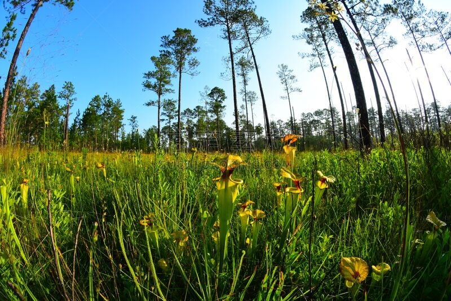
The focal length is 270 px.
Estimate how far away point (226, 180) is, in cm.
114.9
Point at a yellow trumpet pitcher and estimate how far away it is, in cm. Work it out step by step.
Position in the image: (226, 198)
Endpoints: (221, 270), (229, 154)
Apparent size = sqrt((229 - 221)^2 + (270 - 154)^2) = 116 px
Real size ≈ 49.3 cm
Depth = focal length * real size / apparent size = 270 * 49.3 / 116 = 114.8 cm
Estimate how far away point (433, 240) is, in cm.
131.5
